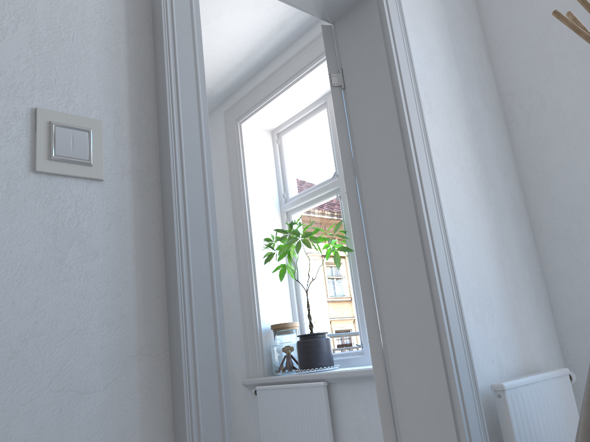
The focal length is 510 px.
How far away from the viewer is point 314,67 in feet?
10.9

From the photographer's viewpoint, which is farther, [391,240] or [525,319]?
[525,319]

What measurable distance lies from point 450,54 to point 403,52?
434 mm

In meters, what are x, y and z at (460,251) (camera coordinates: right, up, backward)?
(0.56, -0.09, -1.75)

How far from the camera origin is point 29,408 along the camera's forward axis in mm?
818

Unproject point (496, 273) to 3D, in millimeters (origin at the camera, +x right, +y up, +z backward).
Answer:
(733, -175, -1861)

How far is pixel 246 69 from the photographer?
375 centimetres

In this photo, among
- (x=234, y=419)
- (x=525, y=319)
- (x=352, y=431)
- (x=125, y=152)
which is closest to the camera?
(x=125, y=152)

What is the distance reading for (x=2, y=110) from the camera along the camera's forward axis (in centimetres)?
92

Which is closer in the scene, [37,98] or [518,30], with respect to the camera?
[37,98]

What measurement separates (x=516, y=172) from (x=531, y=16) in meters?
0.68

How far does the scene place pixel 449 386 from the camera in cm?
147

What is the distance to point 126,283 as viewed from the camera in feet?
3.20

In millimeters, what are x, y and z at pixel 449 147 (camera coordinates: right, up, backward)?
(571, 290, -1893)

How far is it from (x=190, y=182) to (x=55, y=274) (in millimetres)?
321

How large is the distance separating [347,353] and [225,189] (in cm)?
159

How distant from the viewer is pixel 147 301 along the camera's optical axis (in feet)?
3.26

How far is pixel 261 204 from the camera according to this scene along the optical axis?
12.7 feet

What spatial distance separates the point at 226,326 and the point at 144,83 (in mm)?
2977

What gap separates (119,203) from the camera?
1010mm

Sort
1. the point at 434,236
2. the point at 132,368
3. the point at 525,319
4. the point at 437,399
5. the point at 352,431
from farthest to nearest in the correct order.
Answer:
1. the point at 352,431
2. the point at 525,319
3. the point at 434,236
4. the point at 437,399
5. the point at 132,368

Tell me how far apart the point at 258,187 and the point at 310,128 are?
0.60m
